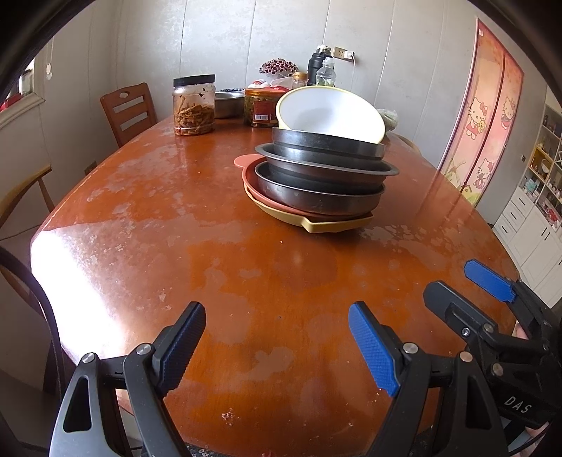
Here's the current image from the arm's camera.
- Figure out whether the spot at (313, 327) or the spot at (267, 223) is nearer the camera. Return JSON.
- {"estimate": "spot at (313, 327)"}
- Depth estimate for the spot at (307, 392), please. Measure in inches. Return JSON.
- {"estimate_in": 4.3}
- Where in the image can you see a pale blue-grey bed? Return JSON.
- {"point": null}
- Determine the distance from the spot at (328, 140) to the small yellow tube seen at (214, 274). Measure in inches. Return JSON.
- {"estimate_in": null}
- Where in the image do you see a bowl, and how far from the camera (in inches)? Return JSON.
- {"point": [330, 112], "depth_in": 8.5}
